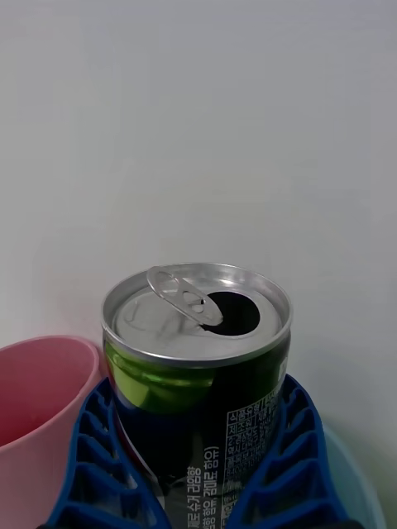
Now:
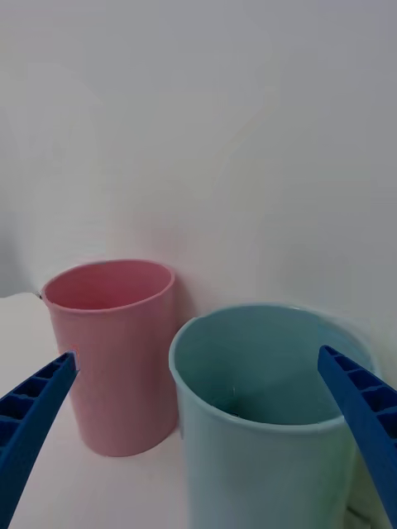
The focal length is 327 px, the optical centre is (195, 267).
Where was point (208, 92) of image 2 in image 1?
[92, 129]
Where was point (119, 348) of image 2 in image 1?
[29, 486]
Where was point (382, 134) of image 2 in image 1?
[329, 179]
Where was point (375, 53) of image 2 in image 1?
[303, 69]
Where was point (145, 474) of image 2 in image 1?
out of view
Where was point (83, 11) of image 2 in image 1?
out of view
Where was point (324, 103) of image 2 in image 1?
[245, 139]
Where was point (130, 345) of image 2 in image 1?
[45, 477]
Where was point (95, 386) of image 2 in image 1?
out of view
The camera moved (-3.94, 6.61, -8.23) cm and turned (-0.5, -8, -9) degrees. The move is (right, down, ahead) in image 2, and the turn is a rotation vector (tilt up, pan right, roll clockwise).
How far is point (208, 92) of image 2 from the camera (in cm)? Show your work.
Match in image 1: (92, 129)
Lens distortion: small
With the camera's turn undone = (92, 129) rotated by (0.5, 8, 9) degrees = (162, 119)
Disparity in x = 162 - 208 = -46 px
Pixels from centre = 162 - 195 = -33 px
Depth = (focal length · move right - pixels from centre · move ahead) / disparity = (327 · (-3.94) - (-33) · (-8.23)) / (-46) = (-1288.38 - 271.59) / (-46) = -1559.97 / (-46) = 33.9 cm
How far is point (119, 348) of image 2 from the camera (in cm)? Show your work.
Match in image 1: (29, 486)
Lens distortion: too large to triangulate
Depth by eye ≈ 36.8 cm
